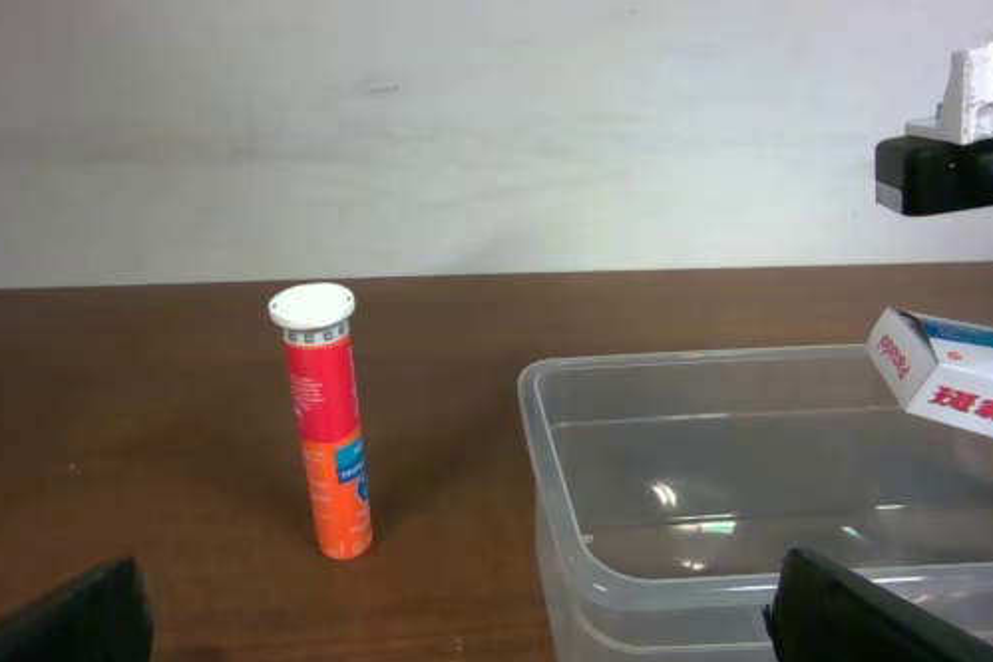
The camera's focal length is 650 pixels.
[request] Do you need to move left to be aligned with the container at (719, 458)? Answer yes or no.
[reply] No.
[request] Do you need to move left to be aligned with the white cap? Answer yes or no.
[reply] Yes.
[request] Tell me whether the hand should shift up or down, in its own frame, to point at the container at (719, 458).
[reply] Down.
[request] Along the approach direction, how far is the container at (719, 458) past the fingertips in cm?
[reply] 19.8 cm.
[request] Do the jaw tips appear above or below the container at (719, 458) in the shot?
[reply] Below.
